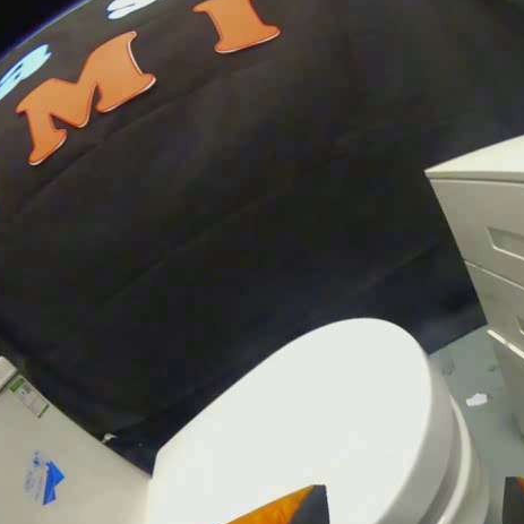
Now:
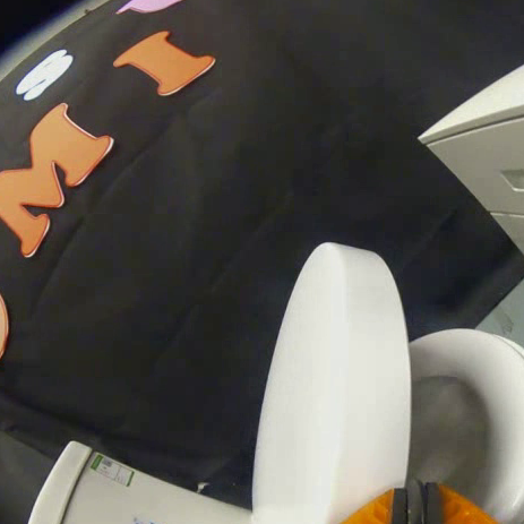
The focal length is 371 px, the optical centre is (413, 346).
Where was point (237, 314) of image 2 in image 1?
[197, 283]
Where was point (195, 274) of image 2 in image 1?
[173, 233]
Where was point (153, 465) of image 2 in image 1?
[68, 403]
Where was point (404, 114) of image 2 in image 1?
[427, 138]
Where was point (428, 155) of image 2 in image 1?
[429, 188]
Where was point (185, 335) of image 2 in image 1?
[141, 289]
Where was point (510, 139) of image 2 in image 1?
[505, 201]
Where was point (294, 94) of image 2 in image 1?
[336, 88]
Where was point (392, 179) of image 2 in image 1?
[391, 196]
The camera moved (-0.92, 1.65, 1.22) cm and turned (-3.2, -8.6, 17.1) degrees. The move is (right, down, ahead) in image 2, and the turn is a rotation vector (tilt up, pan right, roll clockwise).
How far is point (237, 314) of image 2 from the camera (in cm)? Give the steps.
Same point in image 1: (197, 283)
Lens distortion: too large to triangulate
Estimated depth ≈ 89.8 cm
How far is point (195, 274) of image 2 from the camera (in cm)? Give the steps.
Same point in image 1: (173, 233)
Lens distortion: too large to triangulate
Estimated depth ≈ 80.3 cm
